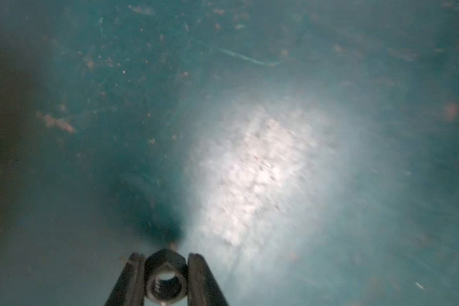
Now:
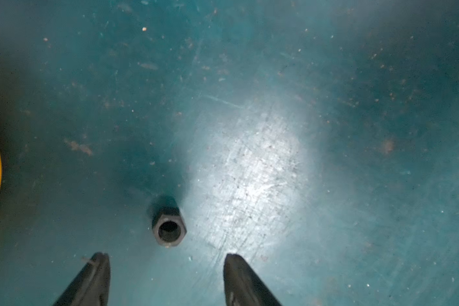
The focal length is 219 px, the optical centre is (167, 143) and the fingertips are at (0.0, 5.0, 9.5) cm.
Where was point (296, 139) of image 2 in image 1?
[335, 105]
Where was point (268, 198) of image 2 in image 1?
[299, 182]
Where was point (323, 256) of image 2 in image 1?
[366, 252]
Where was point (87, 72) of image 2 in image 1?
[61, 20]
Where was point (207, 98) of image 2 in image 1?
[221, 52]
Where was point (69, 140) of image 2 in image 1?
[42, 113]
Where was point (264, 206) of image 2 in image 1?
[294, 192]
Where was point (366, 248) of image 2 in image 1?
[418, 241]
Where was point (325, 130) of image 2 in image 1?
[372, 92]
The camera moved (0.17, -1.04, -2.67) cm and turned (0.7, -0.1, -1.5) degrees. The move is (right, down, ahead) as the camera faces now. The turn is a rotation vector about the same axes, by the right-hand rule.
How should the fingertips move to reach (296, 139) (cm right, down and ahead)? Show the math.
Match in image 1: (335, 105)
Lens distortion: small
Corrected for the turn = (335, 105) rotated by (-0.7, 0.1, 1.5) degrees = (336, 112)
Parallax in x = 336 − 296 = 40 px
Pixels from centre = 336 − 167 = 169 px
Depth = (focal length × move right − pixels from centre × move ahead) ÷ parallax = (219 × 0.17 − 169 × (-2.67)) ÷ 40 = (37.23 − (-451.23)) ÷ 40 = 488.46 ÷ 40 = 12.2 cm
Right of the camera = (x − centre x) × depth ÷ focal length = (296 − 167) × 12.2 ÷ 219 = 7.2 cm
Down from the camera = (y − centre y) × depth ÷ focal length = (139 − 143) × 12.2 ÷ 219 = -0.2 cm
Offset = (right, down, depth) − fingertips = (7.2, -0.2, 12.2) − (0.0, 5.0, 9.5) = (7.2, -5.2, 2.7) cm
Between the fingers? no
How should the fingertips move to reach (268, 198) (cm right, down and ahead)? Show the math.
Match in image 1: (299, 182)
Lens distortion: small
Corrected for the turn = (299, 182) rotated by (-0.7, 0.1, 1.5) degrees = (299, 188)
Parallax in x = 299 − 268 = 31 px
Pixels from centre = 299 − 167 = 132 px
Depth = (focal length × move right − pixels from centre × move ahead) ÷ parallax = (219 × 0.17 − 132 × (-2.67)) ÷ 31 = (37.23 − (-352.44)) ÷ 31 = 389.67 ÷ 31 = 12.6 cm
Right of the camera ≈ 5.8 cm
Down from the camera ≈ 2.9 cm
Offset = (right, down, depth) − fingertips = (5.8, 2.9, 12.6) − (0.0, 5.0, 9.5) = (5.8, -2.1, 3.1) cm
Between the fingers? no
